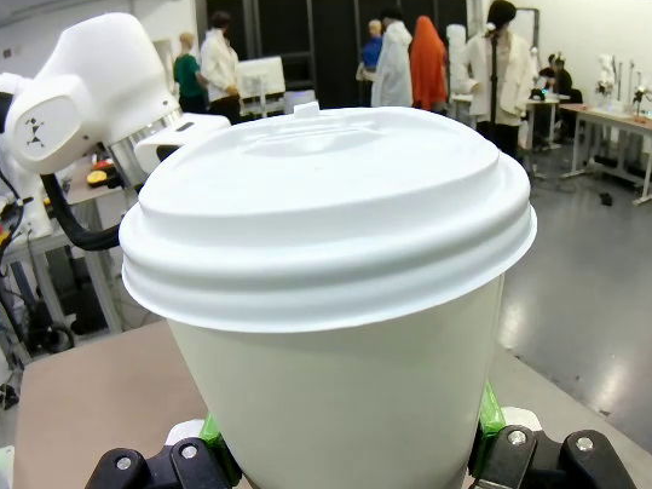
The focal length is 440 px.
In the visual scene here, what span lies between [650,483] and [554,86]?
5.574m

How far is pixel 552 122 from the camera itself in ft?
16.147

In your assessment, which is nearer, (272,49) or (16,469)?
(16,469)

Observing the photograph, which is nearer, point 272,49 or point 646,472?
point 646,472

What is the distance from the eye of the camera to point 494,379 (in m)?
1.759

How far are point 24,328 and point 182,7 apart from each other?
16.595 feet

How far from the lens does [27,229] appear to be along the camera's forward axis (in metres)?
1.720

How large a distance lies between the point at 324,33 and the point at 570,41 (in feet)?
12.199

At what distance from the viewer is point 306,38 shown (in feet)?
20.102

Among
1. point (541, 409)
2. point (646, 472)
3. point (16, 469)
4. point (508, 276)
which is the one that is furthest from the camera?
point (508, 276)

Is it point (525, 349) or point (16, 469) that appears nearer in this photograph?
point (16, 469)

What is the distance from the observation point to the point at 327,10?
6.010 meters

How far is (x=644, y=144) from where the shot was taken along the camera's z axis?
397.5 centimetres

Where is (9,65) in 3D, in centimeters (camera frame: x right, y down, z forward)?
(-423.6, -243.7, 446.2)

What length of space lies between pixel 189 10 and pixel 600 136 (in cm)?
559.5

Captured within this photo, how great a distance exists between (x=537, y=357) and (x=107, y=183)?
2142mm

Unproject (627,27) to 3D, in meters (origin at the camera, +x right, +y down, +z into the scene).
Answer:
(4.051, -3.051, 4.497)

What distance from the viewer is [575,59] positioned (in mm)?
5441

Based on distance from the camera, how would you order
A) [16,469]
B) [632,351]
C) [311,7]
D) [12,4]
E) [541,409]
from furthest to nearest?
[311,7]
[12,4]
[632,351]
[541,409]
[16,469]

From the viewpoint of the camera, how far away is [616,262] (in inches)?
101.86

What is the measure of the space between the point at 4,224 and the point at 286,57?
5.116 meters

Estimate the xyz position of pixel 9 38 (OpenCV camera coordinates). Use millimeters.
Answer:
(-4226, -2800, 4316)

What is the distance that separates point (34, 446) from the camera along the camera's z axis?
0.538 metres
